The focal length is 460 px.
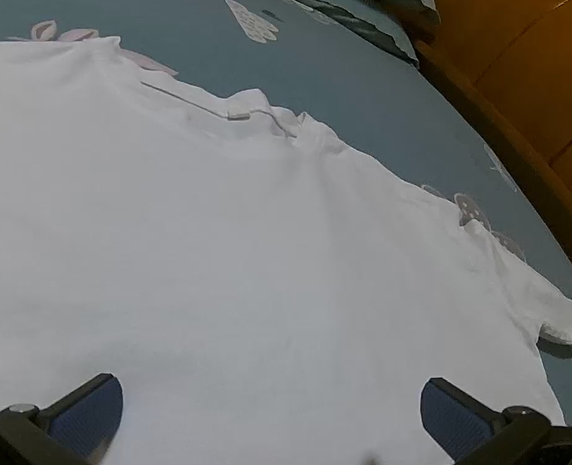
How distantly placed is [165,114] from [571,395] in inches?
15.13

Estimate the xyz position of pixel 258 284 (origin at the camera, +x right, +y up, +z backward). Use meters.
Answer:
(-0.013, -0.024, -0.210)

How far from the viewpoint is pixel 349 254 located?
0.270 metres

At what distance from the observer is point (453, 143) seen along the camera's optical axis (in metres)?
0.653

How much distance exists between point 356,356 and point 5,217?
0.170 metres

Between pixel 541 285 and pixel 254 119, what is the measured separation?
0.344 metres

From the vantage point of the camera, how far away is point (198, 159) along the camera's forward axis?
25.1cm

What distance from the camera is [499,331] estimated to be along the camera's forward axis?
0.310 metres

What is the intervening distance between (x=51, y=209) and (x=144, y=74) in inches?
5.85

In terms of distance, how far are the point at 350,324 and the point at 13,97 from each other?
21.4 centimetres

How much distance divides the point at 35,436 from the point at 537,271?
54.0 centimetres

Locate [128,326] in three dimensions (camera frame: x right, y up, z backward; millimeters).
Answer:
(-57, -33, -157)

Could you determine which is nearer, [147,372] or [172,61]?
[147,372]

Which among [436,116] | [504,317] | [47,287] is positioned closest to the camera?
[47,287]

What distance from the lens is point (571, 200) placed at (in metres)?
0.655

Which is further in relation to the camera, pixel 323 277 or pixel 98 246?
pixel 323 277

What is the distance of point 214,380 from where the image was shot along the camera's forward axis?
16.2 cm

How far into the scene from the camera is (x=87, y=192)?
0.624 feet

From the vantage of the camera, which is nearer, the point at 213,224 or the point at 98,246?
the point at 98,246

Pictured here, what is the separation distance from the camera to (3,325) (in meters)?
0.128

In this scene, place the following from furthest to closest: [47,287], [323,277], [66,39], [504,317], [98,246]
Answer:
[504,317]
[66,39]
[323,277]
[98,246]
[47,287]

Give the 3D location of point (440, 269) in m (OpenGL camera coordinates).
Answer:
(0.115, -0.026, -0.327)

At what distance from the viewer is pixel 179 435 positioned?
0.456ft
